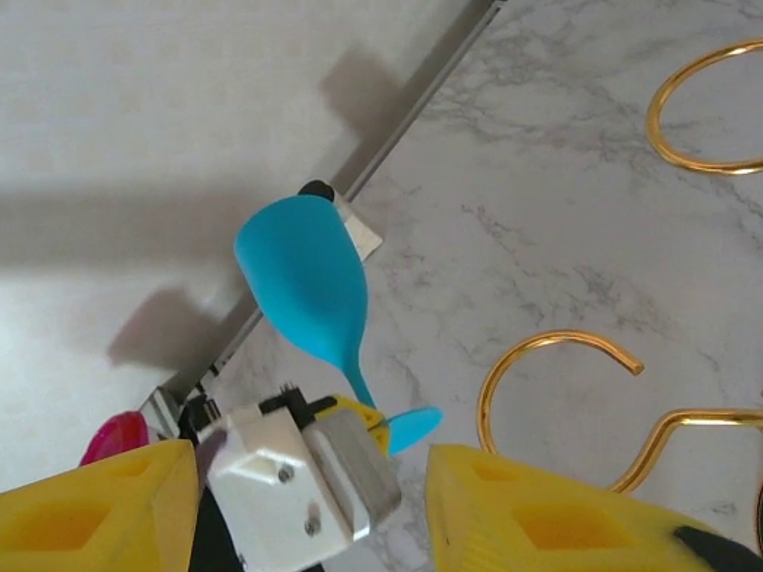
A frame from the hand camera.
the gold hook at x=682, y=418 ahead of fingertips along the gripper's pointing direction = 24.3 cm
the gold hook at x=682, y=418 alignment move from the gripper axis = 25.7 cm right and 20.0 cm down
